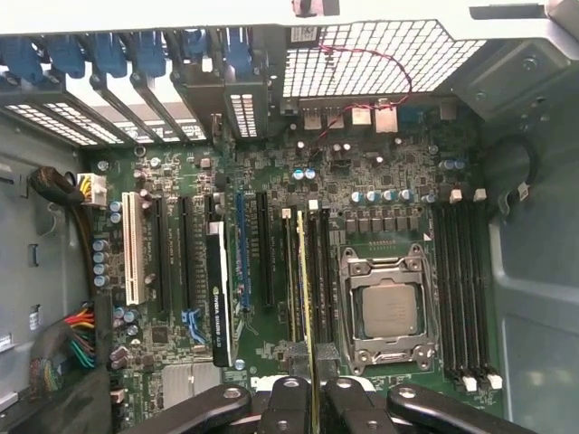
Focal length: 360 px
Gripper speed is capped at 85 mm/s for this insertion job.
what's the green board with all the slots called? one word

Motherboard

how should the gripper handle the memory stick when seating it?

Hold it by its edges and press it straight down into the slot without touching the contacts.

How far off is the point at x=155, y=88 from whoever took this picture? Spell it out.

Nineteen centimetres.

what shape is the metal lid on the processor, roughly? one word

Square

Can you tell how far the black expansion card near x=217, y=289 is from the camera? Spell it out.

Twenty-two centimetres.

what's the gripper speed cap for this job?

85 mm/s

